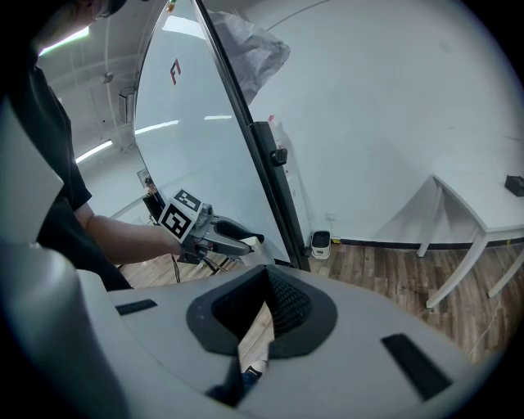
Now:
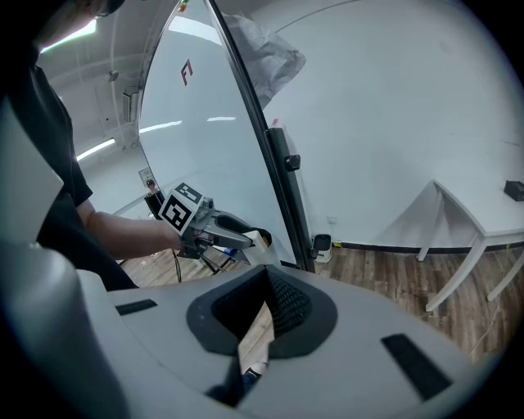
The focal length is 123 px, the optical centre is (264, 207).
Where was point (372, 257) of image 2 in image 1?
[371, 253]
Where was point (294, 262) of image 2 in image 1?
[288, 260]
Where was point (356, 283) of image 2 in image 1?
[355, 281]
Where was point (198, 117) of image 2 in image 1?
[187, 116]
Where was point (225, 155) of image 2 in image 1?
[214, 152]
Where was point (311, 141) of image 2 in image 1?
[308, 137]
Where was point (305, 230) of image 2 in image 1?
[297, 227]
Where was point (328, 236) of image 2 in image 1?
[327, 233]
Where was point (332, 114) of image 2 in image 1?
[328, 110]
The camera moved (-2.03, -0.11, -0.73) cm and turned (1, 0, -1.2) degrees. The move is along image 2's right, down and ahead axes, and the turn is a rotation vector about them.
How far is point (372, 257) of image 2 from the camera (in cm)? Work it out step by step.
In image 1: (371, 253)
Lens distortion: too large to triangulate
Depth: about 91.0 cm
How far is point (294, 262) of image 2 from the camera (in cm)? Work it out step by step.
In image 1: (288, 260)
Lens distortion: small
Without the rotation = (288, 260) rotated by (-1, 0, 1.2) degrees = (287, 263)
Shift in x = 287 - 294 = -7 px, too small to triangulate
Depth: about 31.0 cm
